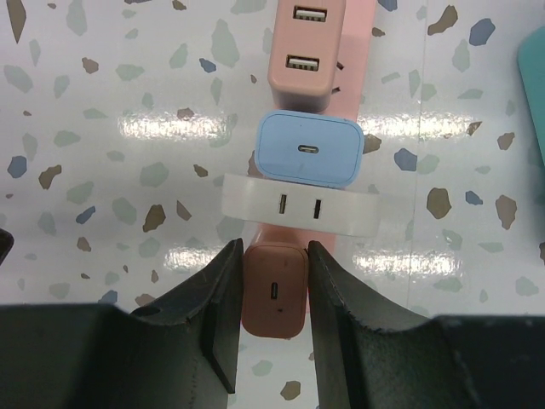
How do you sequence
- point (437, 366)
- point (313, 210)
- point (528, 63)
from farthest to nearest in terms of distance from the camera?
point (528, 63), point (313, 210), point (437, 366)

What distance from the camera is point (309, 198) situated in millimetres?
122

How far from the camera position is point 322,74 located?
0.411 ft

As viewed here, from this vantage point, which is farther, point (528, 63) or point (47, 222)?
point (47, 222)

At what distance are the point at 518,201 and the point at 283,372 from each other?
18.1 cm

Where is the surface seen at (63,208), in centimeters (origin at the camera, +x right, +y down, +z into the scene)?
(-14.1, -0.1, 21.7)

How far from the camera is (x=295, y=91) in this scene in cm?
12.8

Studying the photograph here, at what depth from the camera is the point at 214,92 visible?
0.20 metres

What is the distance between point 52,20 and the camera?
7.90 inches

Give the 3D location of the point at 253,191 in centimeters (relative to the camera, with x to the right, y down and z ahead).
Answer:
(-1.0, -0.7, 12.4)

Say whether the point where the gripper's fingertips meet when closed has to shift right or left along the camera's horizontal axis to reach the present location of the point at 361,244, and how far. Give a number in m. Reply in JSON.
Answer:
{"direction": "right", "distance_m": 0.053}

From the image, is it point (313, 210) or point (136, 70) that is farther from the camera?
point (136, 70)

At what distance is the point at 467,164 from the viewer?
198mm

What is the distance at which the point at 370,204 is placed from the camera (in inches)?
4.82

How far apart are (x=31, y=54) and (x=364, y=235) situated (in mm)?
227

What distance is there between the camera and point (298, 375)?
0.198ft

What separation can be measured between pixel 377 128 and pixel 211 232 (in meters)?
0.12

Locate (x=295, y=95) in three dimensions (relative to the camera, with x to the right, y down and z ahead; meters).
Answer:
(0.007, -0.045, 0.131)

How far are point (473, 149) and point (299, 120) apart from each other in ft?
0.41

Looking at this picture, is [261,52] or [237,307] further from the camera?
[261,52]

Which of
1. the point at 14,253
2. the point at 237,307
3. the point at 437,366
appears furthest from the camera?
the point at 14,253

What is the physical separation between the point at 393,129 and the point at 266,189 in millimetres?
112

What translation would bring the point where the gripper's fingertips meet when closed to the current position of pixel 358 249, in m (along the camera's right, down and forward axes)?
(0.051, 0.007, 0.060)

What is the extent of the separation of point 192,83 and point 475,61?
0.17 metres

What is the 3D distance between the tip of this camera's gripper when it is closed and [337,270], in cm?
4.6

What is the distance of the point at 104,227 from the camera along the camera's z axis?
0.22 m

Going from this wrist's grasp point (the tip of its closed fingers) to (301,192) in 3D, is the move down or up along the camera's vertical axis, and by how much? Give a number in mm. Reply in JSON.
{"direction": "up", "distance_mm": 24}
